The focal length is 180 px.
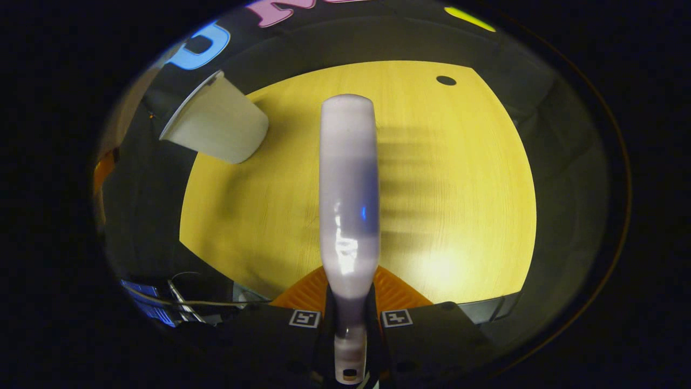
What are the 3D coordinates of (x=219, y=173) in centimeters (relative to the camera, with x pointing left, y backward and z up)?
(39.2, -42.3, 8.8)

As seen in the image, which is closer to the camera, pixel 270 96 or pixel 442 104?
pixel 442 104

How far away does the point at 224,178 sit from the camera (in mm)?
408

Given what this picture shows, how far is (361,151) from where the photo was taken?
3.59 inches

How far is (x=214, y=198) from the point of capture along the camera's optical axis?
408 millimetres

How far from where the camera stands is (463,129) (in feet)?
0.793

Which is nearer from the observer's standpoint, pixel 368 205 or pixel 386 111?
pixel 368 205

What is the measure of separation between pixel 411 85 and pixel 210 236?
2.292 feet

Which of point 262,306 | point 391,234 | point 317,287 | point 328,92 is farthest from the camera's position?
point 328,92

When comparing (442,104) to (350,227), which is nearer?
(350,227)

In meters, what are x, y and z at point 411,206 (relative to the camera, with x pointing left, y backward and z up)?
(-0.098, -0.251, -0.013)

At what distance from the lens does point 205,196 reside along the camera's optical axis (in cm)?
43.0

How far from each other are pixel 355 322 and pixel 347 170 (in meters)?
0.112

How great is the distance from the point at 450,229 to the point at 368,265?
0.647 feet

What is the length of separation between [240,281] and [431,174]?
0.491 meters

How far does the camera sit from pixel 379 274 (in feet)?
0.374

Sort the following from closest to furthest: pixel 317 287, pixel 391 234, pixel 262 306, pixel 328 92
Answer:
pixel 262 306, pixel 317 287, pixel 391 234, pixel 328 92

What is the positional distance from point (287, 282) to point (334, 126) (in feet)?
1.051

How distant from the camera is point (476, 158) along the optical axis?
228 millimetres

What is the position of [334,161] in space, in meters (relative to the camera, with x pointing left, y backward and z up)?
(0.007, -0.091, 0.023)

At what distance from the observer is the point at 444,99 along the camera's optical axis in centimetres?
26.3

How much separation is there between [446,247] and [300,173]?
295 mm

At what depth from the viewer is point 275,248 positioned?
30.7 centimetres
